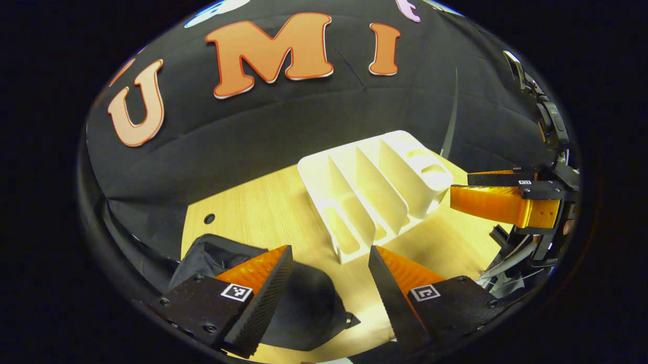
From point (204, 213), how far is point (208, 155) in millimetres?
270

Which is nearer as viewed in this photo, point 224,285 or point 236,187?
point 224,285

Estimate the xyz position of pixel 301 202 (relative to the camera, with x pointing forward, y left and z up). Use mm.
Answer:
(543, 74, -76)

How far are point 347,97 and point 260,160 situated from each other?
0.43m

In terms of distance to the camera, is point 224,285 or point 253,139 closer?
point 224,285

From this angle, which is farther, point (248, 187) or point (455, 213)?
point (248, 187)

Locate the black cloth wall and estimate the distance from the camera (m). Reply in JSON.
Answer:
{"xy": [285, 134], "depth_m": 0.587}

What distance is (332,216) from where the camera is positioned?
484 mm

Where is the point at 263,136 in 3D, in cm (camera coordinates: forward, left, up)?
(55.0, 21.7, 18.5)

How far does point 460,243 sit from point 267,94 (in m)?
0.77

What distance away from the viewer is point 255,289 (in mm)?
69

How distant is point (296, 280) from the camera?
1.027ft

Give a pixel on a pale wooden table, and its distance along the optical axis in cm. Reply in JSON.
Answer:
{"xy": [264, 213], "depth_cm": 52.3}

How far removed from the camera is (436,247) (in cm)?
34.6

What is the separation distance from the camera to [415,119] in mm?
645

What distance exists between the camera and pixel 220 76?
1.036 feet

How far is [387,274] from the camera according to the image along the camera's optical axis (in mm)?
87

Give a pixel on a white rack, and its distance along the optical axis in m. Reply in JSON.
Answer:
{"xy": [374, 189], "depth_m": 0.430}

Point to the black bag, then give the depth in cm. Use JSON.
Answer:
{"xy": [301, 308], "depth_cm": 25.5}

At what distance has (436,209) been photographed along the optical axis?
43.8 cm

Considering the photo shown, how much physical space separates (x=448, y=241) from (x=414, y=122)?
1.966 ft
